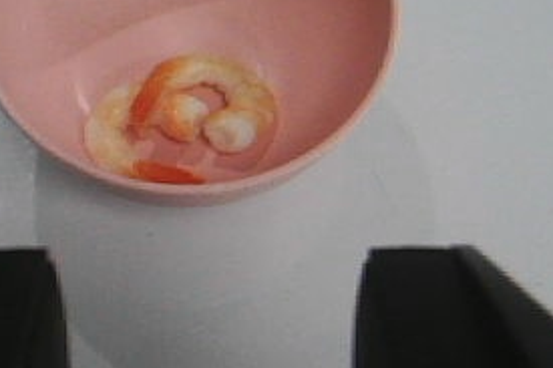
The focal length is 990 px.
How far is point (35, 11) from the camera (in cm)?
33.5
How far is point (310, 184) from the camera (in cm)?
34.2
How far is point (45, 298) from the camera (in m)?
0.106
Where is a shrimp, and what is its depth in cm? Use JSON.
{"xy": [230, 127], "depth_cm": 32.8}
